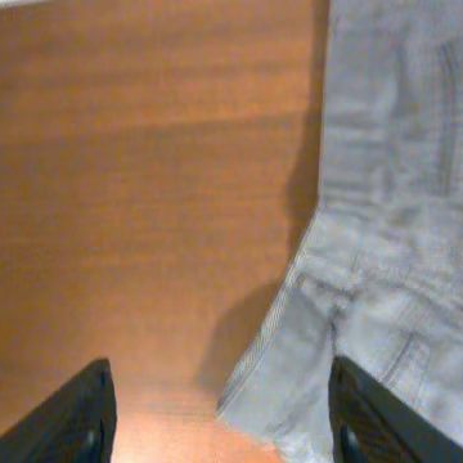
Query: Is the cloth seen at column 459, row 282 leftward or rightward of the gripper?
Result: From what I can see, right.
